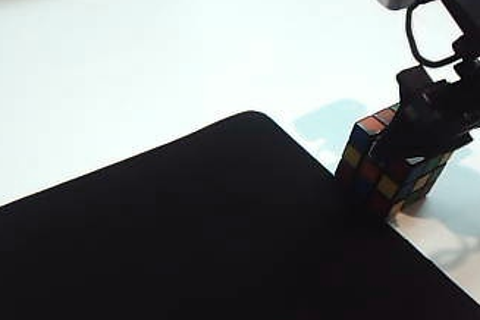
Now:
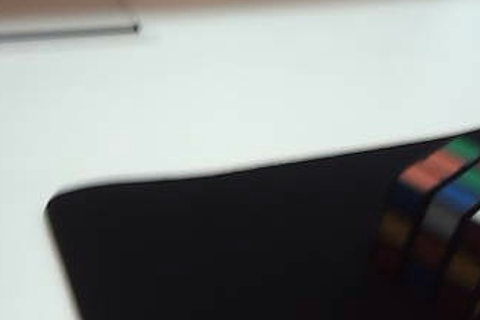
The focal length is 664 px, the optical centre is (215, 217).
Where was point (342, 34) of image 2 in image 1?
[88, 22]
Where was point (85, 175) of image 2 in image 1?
out of view
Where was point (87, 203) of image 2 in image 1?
out of view
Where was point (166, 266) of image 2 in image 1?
out of view
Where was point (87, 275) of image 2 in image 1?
out of view
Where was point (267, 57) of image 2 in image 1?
[16, 63]
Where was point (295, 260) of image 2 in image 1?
[50, 298]
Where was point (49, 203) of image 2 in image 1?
out of view
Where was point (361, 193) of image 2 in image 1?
[106, 214]
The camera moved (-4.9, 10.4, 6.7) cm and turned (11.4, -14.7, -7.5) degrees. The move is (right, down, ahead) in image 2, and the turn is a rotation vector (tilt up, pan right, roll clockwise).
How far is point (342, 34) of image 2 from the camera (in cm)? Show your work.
In image 1: (88, 22)
Lens distortion: small
With the camera's turn undone = (88, 22) rotated by (-11.4, 14.7, 7.5) degrees = (278, 158)
Shift in y = 158 − 34 = 124 px
Pixels from centre = 158 − 217 = -59 px
Depth = (focal length × move down − pixels from centre × move ahead) ÷ shift = (664 × 10.4 − (-59) × 6.7) ÷ 124 = (6905.6 − (-395.3)) ÷ 124 = 7300.9 ÷ 124 = 58.9 cm
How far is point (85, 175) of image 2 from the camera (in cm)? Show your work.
In image 1: out of view, so can't triangulate
Estimated depth ≈ 39.2 cm
